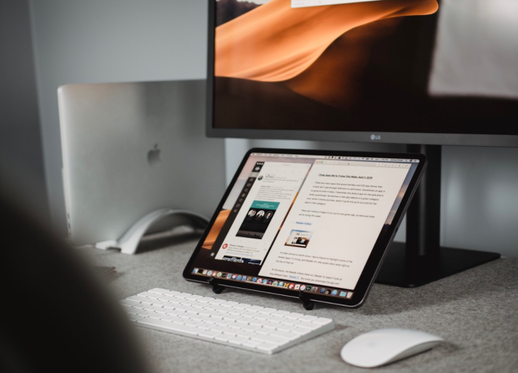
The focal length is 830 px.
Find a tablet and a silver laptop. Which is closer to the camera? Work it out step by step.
Tablet: pixel (307, 223), depth ≈ 106.5 cm
Silver laptop: pixel (135, 154), depth ≈ 132.5 cm
Compare the depths: 106.5 < 132.5
Closer: tablet
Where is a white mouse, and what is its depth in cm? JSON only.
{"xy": [387, 347], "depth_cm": 83.6}
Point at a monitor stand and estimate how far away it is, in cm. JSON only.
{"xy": [426, 236], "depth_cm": 116.8}
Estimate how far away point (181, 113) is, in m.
1.381
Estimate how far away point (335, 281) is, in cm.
99.6
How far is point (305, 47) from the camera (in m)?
1.164
